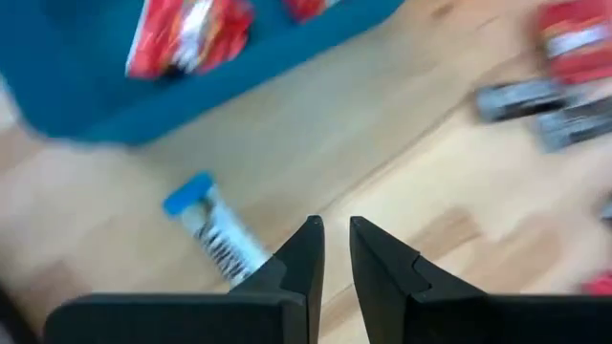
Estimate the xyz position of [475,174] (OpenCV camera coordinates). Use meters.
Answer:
(0.129, 0.000, 0.239)

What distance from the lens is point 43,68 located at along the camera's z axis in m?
0.176

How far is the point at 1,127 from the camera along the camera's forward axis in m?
0.199

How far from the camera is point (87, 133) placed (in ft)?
0.499

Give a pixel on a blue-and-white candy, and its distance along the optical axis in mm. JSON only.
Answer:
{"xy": [215, 234], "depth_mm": 198}

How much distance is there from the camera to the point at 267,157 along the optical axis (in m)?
0.220

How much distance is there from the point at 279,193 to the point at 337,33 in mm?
115

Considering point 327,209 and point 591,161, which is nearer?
point 327,209

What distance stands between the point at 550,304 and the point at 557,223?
0.269 meters

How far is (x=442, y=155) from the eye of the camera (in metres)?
0.237

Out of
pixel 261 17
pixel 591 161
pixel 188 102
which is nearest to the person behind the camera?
pixel 188 102

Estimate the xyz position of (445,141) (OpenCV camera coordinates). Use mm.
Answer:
(105, -25, 238)

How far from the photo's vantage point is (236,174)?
0.216 meters

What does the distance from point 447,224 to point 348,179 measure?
0.082m

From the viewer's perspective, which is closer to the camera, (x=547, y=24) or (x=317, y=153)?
(x=317, y=153)

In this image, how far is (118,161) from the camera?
20.6cm

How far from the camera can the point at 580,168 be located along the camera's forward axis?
0.251 m

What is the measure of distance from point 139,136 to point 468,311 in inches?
7.90
